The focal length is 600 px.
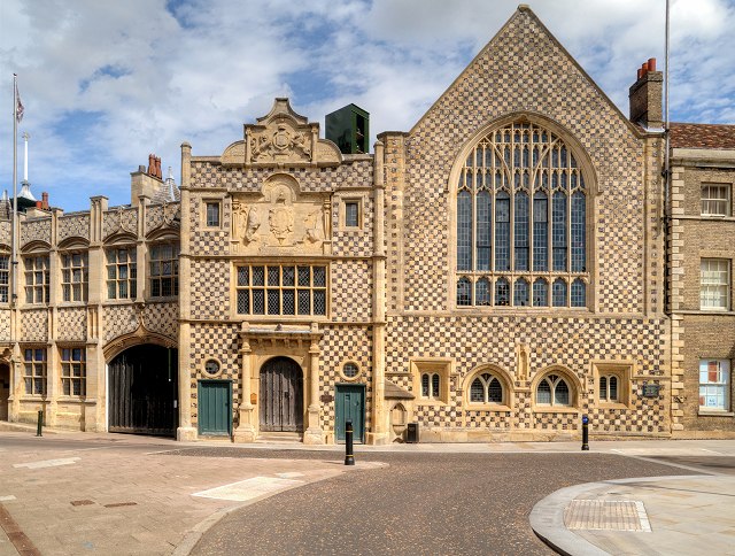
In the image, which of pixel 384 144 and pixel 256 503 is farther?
pixel 384 144

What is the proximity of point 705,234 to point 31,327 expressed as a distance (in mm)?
28722

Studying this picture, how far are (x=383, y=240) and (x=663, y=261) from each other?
10706 millimetres

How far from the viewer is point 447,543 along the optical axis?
366 inches

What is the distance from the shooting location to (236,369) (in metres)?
22.2

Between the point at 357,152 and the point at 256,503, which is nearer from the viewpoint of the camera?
the point at 256,503

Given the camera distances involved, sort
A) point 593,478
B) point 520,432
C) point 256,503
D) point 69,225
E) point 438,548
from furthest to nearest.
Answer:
point 69,225
point 520,432
point 593,478
point 256,503
point 438,548

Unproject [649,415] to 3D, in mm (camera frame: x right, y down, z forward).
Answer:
(10488, 5105, 22422)

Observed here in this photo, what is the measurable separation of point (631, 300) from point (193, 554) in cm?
1909

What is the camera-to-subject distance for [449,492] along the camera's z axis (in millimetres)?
13055

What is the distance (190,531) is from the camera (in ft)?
31.9

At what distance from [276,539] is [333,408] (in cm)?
1231

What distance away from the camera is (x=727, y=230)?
23.3m

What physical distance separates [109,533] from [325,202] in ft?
48.4

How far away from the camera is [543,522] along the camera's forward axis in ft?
34.0

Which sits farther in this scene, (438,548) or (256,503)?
(256,503)

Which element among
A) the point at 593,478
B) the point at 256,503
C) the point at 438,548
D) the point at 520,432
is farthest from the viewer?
the point at 520,432

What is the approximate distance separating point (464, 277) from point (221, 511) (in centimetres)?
1428

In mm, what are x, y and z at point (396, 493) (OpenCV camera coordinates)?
(627, 4611, 12906)

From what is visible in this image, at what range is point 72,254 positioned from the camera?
86.6ft

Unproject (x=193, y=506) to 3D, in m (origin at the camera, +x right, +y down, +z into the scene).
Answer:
(-3.32, 4.35, 11.49)

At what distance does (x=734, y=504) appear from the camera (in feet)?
37.7

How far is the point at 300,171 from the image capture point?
22.5 metres
